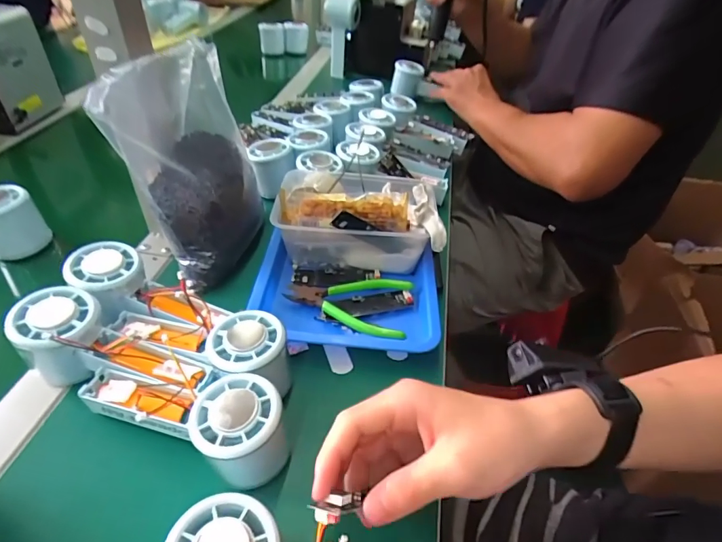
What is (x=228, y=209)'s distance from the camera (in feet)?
1.356

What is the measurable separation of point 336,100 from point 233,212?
0.333 meters

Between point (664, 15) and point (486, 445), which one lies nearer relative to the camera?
point (486, 445)

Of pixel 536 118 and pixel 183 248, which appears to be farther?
pixel 536 118

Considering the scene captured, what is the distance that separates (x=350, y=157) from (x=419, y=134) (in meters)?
0.170

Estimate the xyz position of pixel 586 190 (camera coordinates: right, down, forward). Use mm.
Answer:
(288, -103, 544)

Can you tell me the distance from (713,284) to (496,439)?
3.539 ft

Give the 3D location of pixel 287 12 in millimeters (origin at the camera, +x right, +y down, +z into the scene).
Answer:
(-402, -1408, 2319)

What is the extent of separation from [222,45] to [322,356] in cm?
124.9

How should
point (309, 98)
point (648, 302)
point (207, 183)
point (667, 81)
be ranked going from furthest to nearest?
point (648, 302), point (309, 98), point (667, 81), point (207, 183)

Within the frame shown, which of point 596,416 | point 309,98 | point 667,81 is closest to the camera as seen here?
point 596,416

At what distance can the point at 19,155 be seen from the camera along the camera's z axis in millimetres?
656

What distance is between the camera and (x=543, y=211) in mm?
735

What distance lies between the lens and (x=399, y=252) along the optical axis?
1.442 feet

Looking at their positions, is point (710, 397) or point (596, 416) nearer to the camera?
point (596, 416)

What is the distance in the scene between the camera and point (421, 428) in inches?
9.66

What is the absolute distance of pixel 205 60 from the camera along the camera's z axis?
1.368ft

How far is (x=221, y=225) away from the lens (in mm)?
411

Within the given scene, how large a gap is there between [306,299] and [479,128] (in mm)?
470

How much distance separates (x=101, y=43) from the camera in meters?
0.350

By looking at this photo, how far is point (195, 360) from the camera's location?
1.087 ft

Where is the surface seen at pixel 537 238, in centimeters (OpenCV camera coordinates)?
(30.0, -5.5, 72.2)

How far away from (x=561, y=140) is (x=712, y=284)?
77.4 centimetres
